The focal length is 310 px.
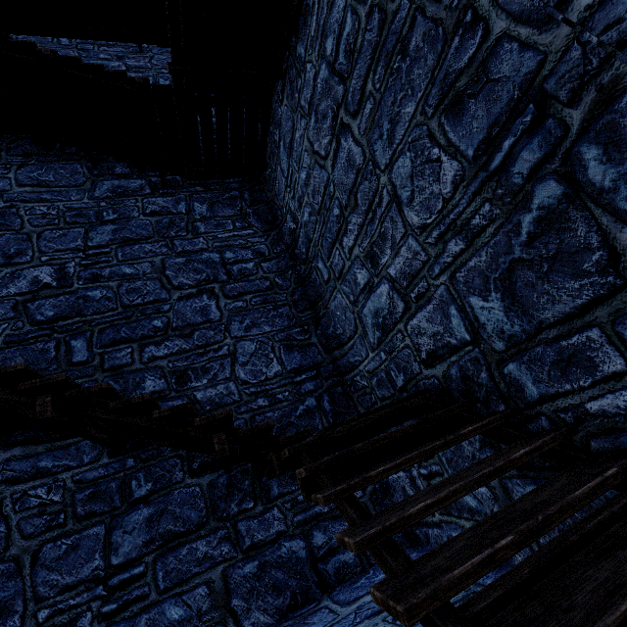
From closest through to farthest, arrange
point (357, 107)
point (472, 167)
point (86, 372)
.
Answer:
point (472, 167) < point (357, 107) < point (86, 372)

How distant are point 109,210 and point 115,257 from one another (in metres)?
1.24

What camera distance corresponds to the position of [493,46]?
2080mm

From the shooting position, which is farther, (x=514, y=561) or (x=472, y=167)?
(x=514, y=561)

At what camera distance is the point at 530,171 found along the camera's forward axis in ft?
6.68

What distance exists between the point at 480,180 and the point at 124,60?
37.8 ft

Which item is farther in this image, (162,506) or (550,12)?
(162,506)

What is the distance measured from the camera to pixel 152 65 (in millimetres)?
9320

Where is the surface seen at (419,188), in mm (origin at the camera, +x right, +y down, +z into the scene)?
(1003, -1178, 2957)

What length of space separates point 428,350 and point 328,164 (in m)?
2.94

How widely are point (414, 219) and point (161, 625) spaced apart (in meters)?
5.28

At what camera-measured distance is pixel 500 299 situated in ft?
7.98

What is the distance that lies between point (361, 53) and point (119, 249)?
17.0 feet

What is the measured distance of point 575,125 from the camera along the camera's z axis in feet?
5.80

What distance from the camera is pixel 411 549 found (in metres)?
4.31

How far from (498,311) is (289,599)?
4.25 metres

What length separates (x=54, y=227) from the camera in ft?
19.3

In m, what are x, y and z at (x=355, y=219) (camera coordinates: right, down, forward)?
(0.55, -1.23, 4.13)

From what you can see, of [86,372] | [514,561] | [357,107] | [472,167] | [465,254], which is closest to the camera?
[472,167]

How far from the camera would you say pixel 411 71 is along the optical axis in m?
2.74

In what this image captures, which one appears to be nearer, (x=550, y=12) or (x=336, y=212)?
(x=550, y=12)

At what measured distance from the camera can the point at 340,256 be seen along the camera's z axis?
15.5 feet

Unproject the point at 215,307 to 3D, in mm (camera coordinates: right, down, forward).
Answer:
(-1802, -117, 5738)
